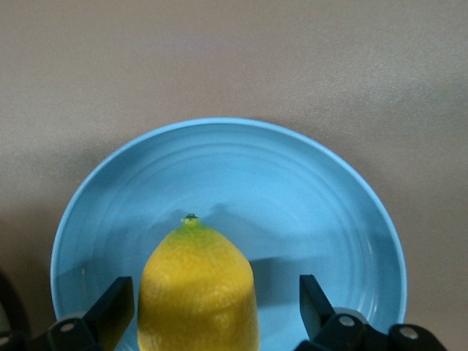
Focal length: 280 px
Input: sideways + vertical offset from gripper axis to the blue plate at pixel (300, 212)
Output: 1.9 inches right and 1.5 inches up.
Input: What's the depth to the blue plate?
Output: About 6.4 inches.
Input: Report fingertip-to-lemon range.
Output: Distance is 1.7 inches.
